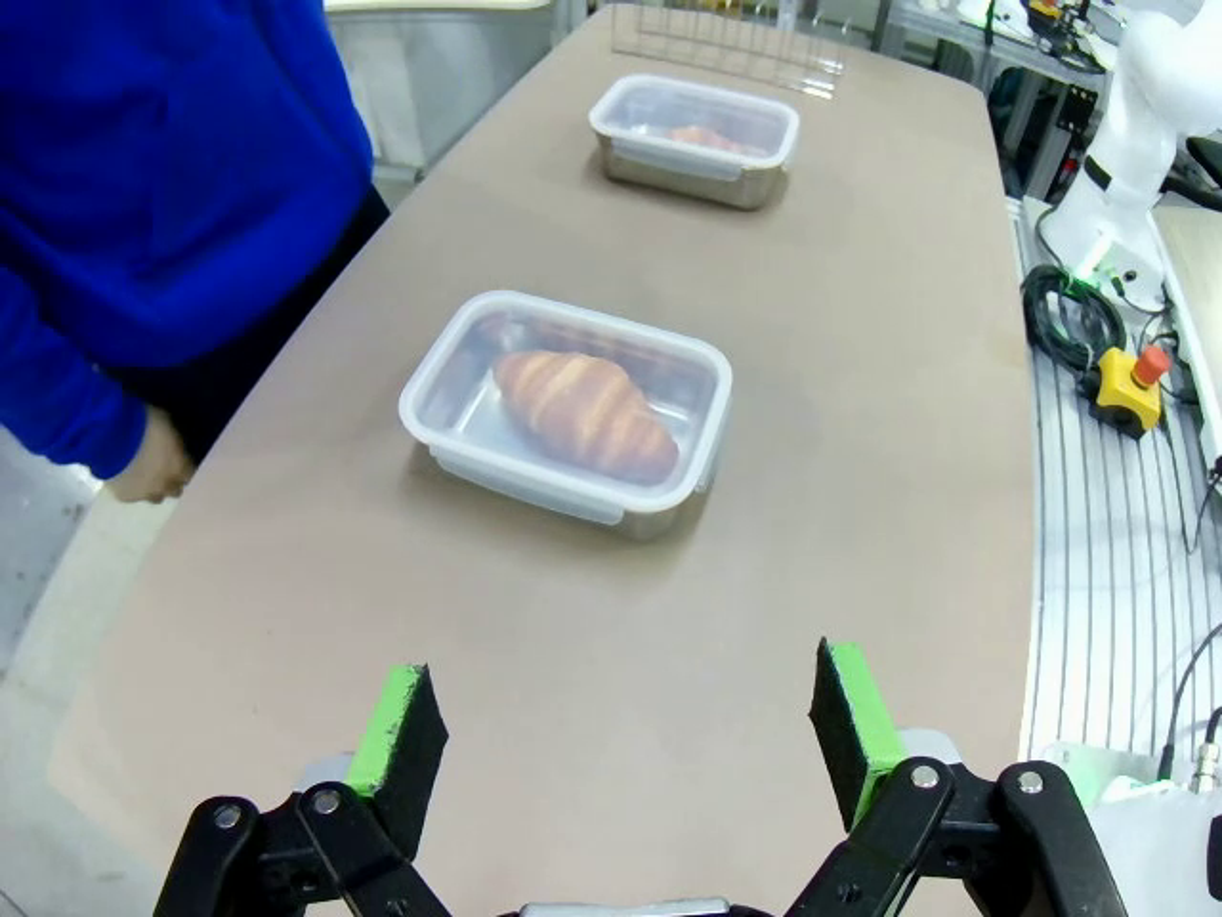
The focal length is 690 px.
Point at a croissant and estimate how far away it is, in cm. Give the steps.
Position in the image: (583, 411)
Edges: (499, 388), (669, 433)
Span in the image = sqrt((669 - 499)**2 + (433 - 388)**2) = 176 px
Real span ~ 12.0 cm
Depth = focal length * real span / span in the image = 690 * 12.0 / 176 = 47.0 cm
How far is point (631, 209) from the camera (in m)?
0.617
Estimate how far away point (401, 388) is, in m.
0.499
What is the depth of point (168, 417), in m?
0.554
